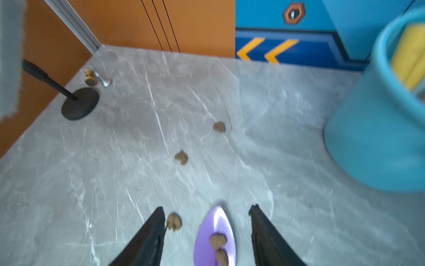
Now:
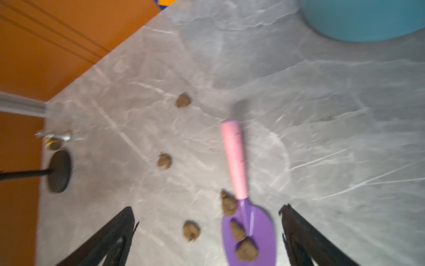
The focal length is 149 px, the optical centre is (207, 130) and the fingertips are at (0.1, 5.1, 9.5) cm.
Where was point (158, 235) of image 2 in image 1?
[142, 209]
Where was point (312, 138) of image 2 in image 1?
[293, 212]
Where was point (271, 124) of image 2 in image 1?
[272, 185]
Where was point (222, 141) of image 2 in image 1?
[233, 173]
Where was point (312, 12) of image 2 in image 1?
[329, 137]
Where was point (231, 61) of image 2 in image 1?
[266, 126]
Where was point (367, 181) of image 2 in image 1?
[314, 262]
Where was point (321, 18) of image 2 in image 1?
[333, 144]
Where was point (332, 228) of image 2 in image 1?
out of view
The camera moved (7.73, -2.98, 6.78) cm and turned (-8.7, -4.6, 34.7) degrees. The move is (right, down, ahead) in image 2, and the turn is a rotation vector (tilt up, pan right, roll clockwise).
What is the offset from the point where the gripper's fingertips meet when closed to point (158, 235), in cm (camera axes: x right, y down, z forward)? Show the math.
In image 1: (142, 209)
Lens distortion: small, but non-square pixels can throw off triangulation
Depth by eye ≈ 27.0 cm
Right of the camera ≈ -8.9 cm
Down from the camera ≈ 17.9 cm
Offset = (right, down, depth) - fingertips = (-8.9, 17.9, 27.0) - (0.1, 5.1, 9.5) = (-9.0, 12.8, 17.5) cm
Between the fingers? no
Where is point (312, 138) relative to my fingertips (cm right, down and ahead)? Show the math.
In image 1: (293, 212)
Lens distortion: small, but non-square pixels can throw off triangulation
Depth by eye ≈ 19.0 cm
Right of the camera = (x - centre x) * depth / focal length = (312 - 207) * 19.0 / 149 = 13.4 cm
Down from the camera = (y - centre y) * depth / focal length = (138 - 130) * 19.0 / 149 = 1.0 cm
Offset = (right, down, depth) - fingertips = (13.4, 1.0, 19.0) - (0.1, 5.1, 9.5) = (13.3, -4.1, 9.5) cm
Between the fingers? no
